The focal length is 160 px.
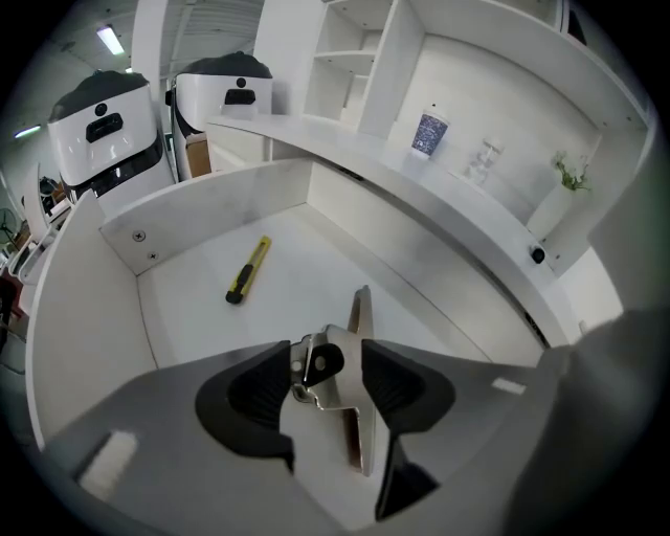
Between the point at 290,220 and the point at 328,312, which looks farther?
the point at 290,220

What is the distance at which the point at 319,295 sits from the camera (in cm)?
16.5

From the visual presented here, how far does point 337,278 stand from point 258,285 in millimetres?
89

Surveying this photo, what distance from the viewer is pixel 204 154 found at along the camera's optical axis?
0.424 meters

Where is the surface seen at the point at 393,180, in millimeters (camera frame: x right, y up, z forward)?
(43, 58, 97)

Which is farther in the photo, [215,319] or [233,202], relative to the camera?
[233,202]

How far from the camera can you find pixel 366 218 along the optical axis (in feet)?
0.702

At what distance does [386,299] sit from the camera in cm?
18.2

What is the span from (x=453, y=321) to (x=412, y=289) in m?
0.080

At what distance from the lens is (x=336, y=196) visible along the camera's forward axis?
0.231m

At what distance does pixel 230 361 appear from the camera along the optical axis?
6.0cm

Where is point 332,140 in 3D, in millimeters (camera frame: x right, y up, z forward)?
(2, 120, 130)

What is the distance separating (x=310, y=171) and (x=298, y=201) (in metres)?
0.056

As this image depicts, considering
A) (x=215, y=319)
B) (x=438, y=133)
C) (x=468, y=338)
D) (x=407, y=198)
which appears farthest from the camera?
(x=438, y=133)

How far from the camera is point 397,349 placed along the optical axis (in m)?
0.074

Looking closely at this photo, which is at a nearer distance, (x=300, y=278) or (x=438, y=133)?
(x=300, y=278)

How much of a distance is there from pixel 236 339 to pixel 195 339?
0.133ft

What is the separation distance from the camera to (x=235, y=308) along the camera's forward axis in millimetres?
136

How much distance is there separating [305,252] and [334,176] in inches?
4.87

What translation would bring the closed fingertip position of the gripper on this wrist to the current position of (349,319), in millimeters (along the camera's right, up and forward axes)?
(11, -3, 44)

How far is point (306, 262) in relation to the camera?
0.190m

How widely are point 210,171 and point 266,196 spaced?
555 millimetres

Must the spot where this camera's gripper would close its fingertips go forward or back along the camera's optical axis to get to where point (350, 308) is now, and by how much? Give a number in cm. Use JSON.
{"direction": "forward", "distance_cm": 5.3}

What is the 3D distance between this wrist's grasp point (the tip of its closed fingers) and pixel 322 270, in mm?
92

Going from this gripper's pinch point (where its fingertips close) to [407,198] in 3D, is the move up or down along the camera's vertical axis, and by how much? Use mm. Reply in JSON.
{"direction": "up", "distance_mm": 98}

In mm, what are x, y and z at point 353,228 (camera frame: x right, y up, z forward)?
(35, 55, 237)

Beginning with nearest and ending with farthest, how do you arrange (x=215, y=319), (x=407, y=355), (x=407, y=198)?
(x=407, y=355), (x=407, y=198), (x=215, y=319)
